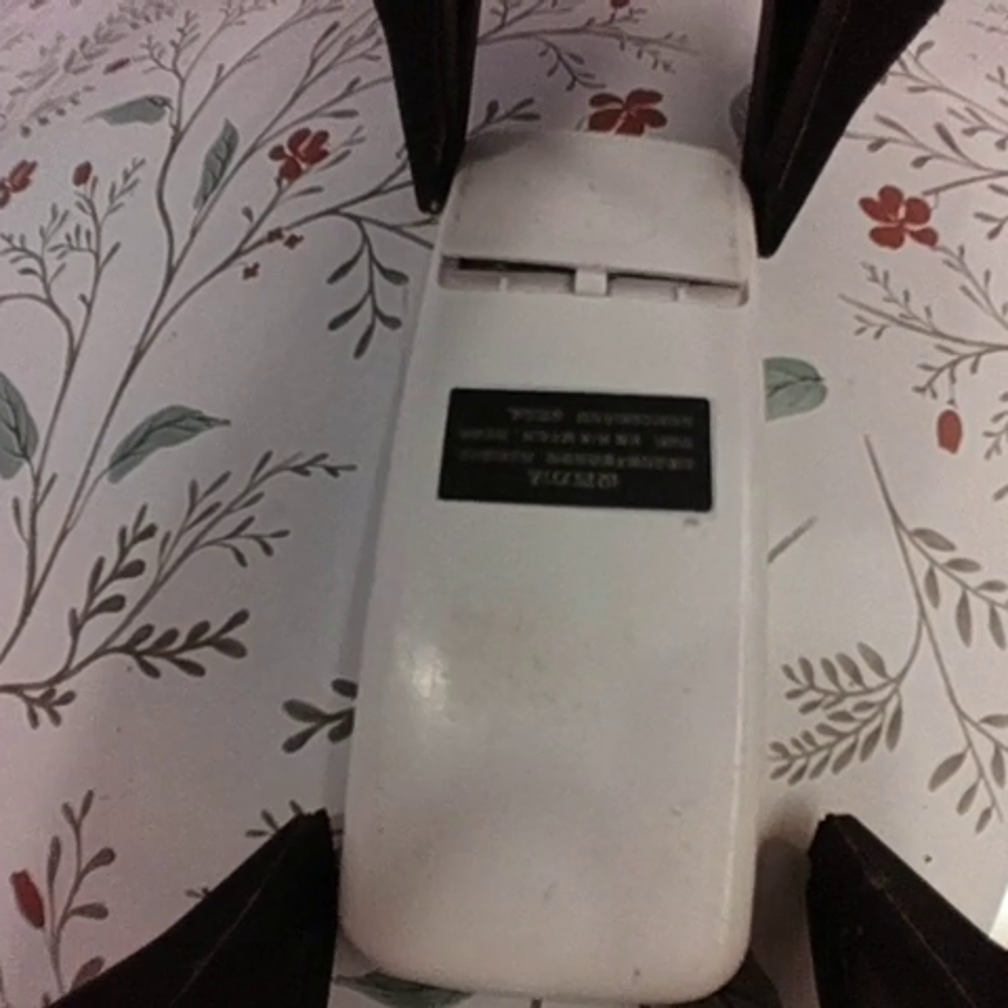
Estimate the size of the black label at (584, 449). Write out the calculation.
Actual span ≈ 3.7 cm
Edges: (443, 443), (709, 455)
Span in the image = √((709 − 443)² + (455 − 443)²) = 266 px
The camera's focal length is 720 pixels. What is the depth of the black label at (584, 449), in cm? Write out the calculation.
Depth = focal length × actual span / span in the image = 720 × 3.7 / 266 = 10.0 cm
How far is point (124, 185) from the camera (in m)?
0.141
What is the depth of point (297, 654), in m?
0.106
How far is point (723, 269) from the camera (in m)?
0.107
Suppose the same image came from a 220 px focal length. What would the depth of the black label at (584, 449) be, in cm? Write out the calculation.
Depth = focal length × actual span / span in the image = 220 × 3.7 / 266 = 3.1 cm
